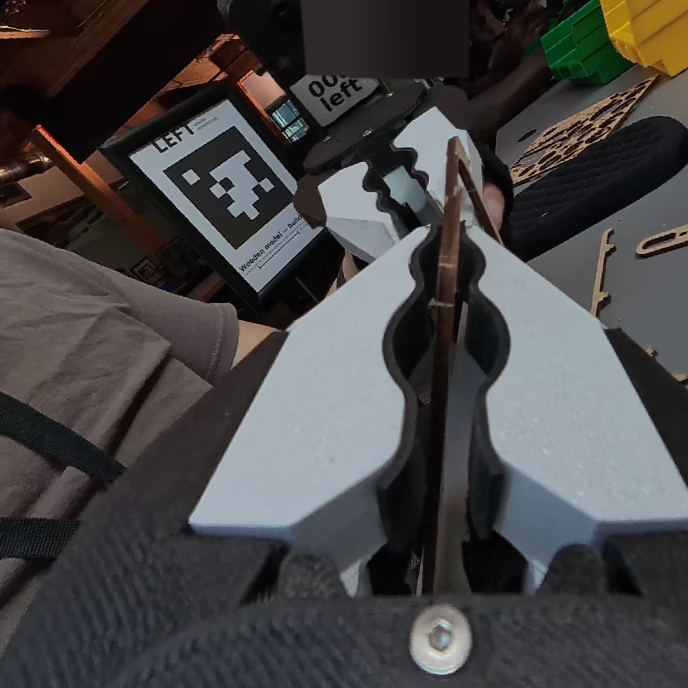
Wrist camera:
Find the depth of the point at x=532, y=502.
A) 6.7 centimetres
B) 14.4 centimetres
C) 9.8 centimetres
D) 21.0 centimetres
A) 6.7 centimetres

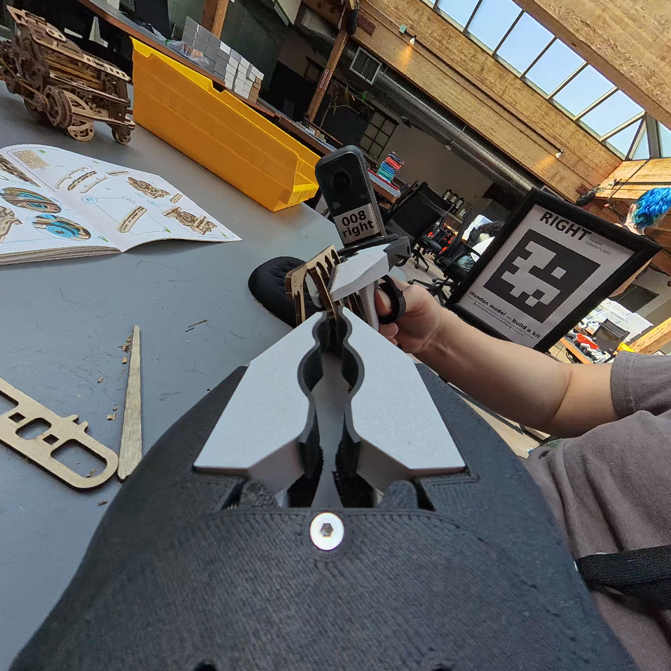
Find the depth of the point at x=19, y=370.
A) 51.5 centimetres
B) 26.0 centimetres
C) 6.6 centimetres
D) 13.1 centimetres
D) 13.1 centimetres

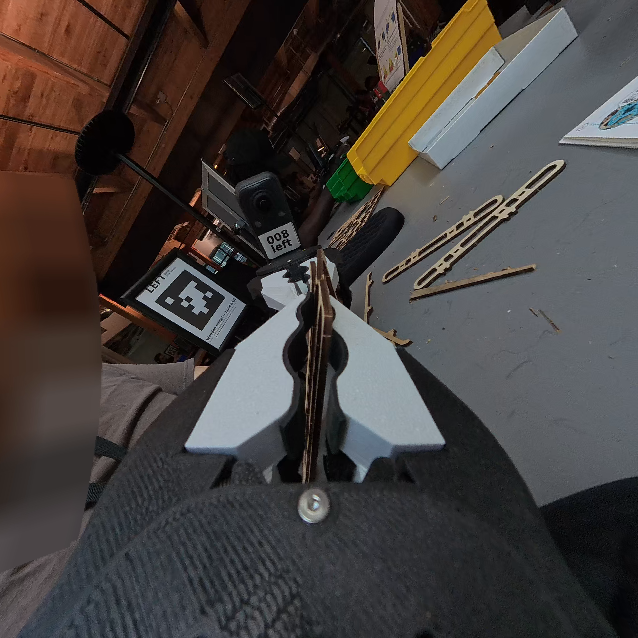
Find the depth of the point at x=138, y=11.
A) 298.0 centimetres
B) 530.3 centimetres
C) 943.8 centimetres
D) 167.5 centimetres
A) 298.0 centimetres

